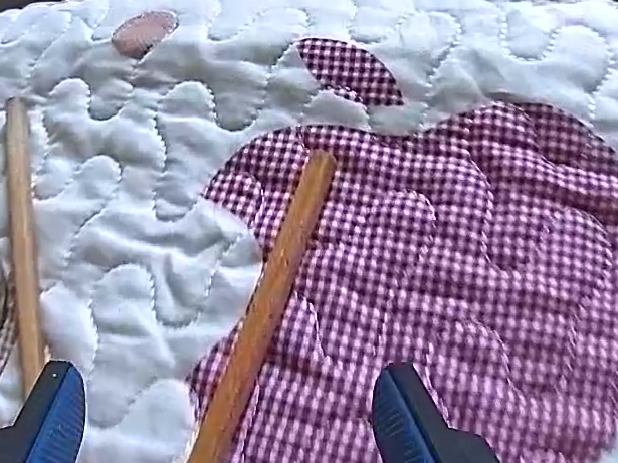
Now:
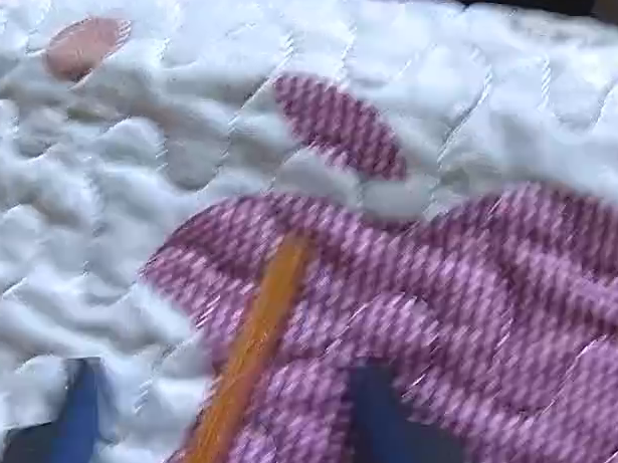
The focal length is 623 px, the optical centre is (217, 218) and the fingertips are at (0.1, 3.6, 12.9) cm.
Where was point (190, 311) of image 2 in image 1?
[243, 216]
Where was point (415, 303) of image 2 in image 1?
[417, 192]
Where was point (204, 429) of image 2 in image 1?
[256, 306]
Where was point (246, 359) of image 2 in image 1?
[288, 248]
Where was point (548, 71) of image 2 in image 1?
[505, 22]
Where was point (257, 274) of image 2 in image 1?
[294, 183]
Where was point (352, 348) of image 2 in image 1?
[371, 229]
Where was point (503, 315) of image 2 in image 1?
[486, 195]
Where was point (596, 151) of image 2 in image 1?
[546, 73]
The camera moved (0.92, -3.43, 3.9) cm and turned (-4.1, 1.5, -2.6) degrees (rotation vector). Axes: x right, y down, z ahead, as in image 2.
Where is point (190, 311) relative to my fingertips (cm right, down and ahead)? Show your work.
Same point in image 1: (243, 216)
Lens distortion: small
With the camera's turn undone = (243, 216) rotated by (4.1, -1.5, 2.6) degrees = (228, 172)
Disparity in y = 172 − 311 = -139 px
Pixels from centre = 172 − 218 = -46 px
Depth = (focal length × move down − pixels from centre × move ahead) ÷ disparity = (623 × (-3.43) − (-46) × 3.9) ÷ (-139) = (-2136.89 − (-179.4)) ÷ (-139) = -1957.49 ÷ (-139) = 14.1 cm
Right of the camera = (x − centre x) × depth ÷ focal length = (190 − 217) × 14.1 ÷ 623 = -0.6 cm
Down from the camera = (y − centre y) × depth ÷ focal length = (311 − 218) × 14.1 ÷ 623 = 2.1 cm
From the fingertips = (right, down, depth) − fingertips = (-0.6, 2.1, 14.1) − (0.1, 3.6, 12.9) = (-0.7, -1.5, 1.2) cm
Is that point where the fingertips would close? no
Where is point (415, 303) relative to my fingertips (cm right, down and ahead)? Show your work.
Same point in image 1: (417, 192)
Lens distortion: small
With the camera's turn undone = (417, 192) rotated by (4.1, -1.5, 2.6) degrees = (402, 156)
Disparity in y = 156 − 303 = -147 px
Pixels from centre = 156 − 218 = -62 px
Depth = (focal length × move down − pixels from centre × move ahead) ÷ disparity = (623 × (-3.43) − (-62) × 3.9) ÷ (-147) = (-2136.89 − (-241.8)) ÷ (-147) = -1895.09 ÷ (-147) = 12.9 cm
Right of the camera ≈ 4.3 cm
Down from the camera ≈ 1.8 cm
From the fingertips = (right, down, depth) − fingertips = (4.3, 1.8, 12.9) − (0.1, 3.6, 12.9) = (4.2, -1.8, 0.0) cm
Is that point where the fingertips would close? maybe
